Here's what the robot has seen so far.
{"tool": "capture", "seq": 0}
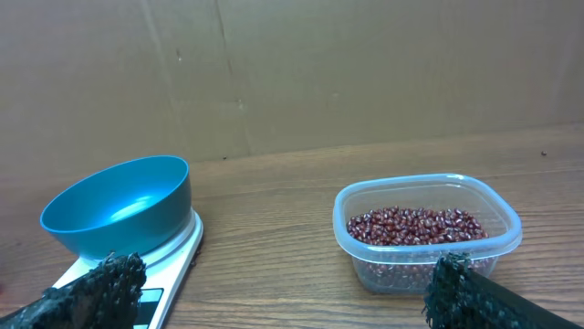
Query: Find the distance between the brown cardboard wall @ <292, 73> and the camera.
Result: Roughly 568 mm from the viewpoint.
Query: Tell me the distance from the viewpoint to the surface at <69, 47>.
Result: Looks like 586 mm.
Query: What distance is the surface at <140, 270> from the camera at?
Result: About 93 mm from the camera.
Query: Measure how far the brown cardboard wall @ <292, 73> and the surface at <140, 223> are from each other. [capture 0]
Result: About 385 mm apart.
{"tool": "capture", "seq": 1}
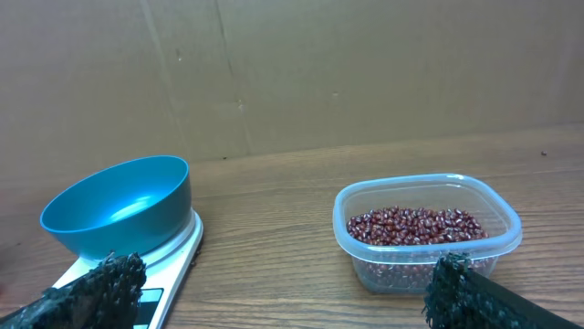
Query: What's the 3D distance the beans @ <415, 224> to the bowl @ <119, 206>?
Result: 392 mm or so.
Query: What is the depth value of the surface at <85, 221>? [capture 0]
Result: Estimated at 384 mm.
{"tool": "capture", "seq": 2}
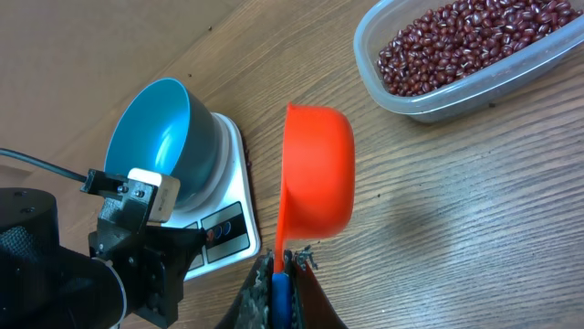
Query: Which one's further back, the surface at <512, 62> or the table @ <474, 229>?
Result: The table @ <474, 229> is deeper.
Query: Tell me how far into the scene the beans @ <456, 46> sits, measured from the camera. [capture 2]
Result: Looks like 240 mm.
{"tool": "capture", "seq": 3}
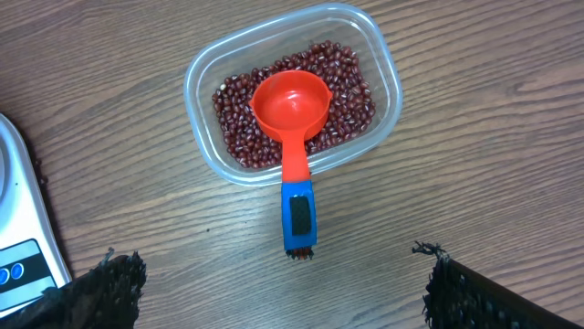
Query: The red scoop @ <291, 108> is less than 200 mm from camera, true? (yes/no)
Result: No.
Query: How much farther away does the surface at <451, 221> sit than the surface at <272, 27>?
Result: Depth difference is 62 mm.
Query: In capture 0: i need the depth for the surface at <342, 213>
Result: Depth: 306 mm.
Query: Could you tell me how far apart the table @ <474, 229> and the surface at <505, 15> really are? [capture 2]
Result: Around 169 mm.
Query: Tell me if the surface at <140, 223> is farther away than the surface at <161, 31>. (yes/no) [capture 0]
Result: No.
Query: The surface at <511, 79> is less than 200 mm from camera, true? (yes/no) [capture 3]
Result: No.
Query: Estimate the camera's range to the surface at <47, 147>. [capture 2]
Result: Maybe 770 mm.
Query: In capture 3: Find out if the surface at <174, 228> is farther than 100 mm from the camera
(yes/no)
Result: Yes.
